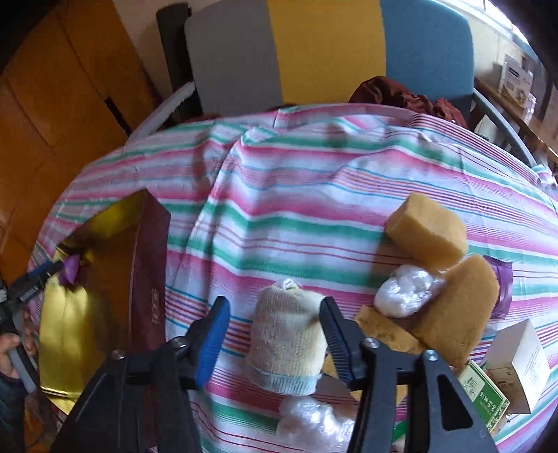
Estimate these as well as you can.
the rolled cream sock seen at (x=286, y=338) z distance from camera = 0.112 metres
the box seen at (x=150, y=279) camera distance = 0.182 metres
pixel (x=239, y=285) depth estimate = 0.192 metres
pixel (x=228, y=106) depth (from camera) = 0.754 metres
